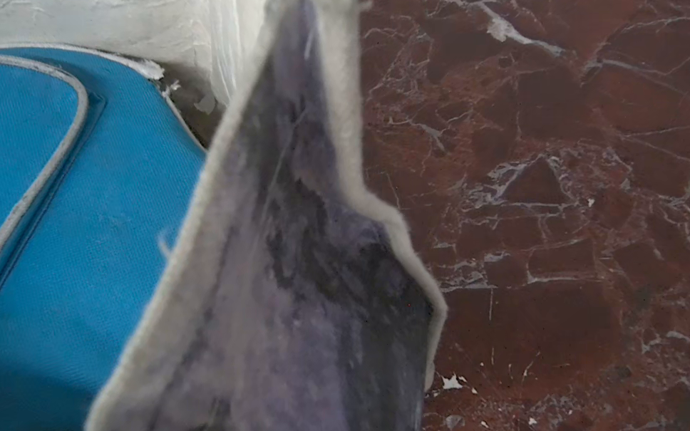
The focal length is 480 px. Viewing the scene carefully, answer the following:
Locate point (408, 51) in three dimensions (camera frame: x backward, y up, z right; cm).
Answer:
(-44.8, 13.6, 5.2)

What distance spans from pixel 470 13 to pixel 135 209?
37.8 cm

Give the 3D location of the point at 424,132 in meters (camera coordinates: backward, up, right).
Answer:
(-0.414, 0.063, 0.061)

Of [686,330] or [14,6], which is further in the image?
[686,330]

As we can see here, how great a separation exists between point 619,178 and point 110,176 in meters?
0.364

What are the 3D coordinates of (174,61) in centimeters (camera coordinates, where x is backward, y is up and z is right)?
(-24.6, 7.6, -9.2)

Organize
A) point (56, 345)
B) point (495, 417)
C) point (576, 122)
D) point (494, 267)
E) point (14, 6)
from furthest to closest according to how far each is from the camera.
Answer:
point (576, 122), point (494, 267), point (495, 417), point (14, 6), point (56, 345)

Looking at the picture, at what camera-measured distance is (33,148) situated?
7.67 inches

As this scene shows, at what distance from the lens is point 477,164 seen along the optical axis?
1.316 feet

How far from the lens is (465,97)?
16.82 inches

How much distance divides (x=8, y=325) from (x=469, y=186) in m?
0.324

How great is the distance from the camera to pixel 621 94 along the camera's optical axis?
42.7cm

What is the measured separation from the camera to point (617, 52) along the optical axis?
1.456 feet

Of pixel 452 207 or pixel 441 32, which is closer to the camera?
pixel 452 207

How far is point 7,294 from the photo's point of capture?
170 millimetres

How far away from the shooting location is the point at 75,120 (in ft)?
0.654

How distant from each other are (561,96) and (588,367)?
0.204m

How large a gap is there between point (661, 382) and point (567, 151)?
0.540 feet

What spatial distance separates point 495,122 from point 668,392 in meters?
0.212

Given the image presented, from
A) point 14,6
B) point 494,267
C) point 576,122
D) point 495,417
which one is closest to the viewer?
point 14,6

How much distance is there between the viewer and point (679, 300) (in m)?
0.358

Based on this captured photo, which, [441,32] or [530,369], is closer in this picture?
[530,369]

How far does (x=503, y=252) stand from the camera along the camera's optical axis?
0.372m
